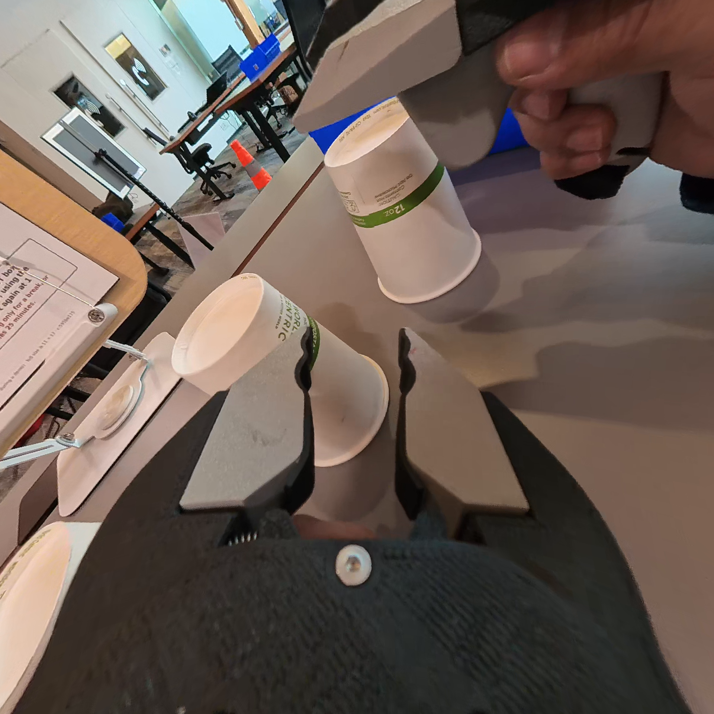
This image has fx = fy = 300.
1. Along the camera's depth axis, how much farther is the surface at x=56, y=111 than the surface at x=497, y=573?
roughly 4479 millimeters
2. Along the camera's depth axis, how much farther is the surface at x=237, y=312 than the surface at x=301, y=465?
roughly 74 millimeters
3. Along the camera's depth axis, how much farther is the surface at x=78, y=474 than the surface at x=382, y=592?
roughly 321 millimeters
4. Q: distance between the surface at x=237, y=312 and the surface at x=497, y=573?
roughly 138 millimeters
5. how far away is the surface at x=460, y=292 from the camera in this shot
roughly 222 millimeters
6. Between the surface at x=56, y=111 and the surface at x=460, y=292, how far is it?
roughly 7305 millimeters
